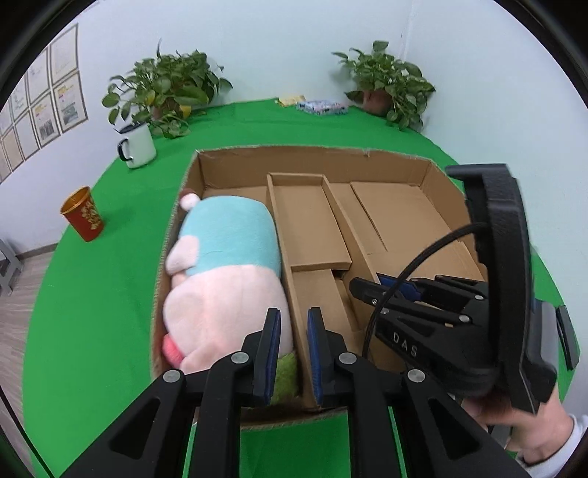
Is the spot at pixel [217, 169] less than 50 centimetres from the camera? yep
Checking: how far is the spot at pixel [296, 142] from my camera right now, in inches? 20.8 inches
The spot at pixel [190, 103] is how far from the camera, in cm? 56.5 centimetres
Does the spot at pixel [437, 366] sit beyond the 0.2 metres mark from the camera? nope
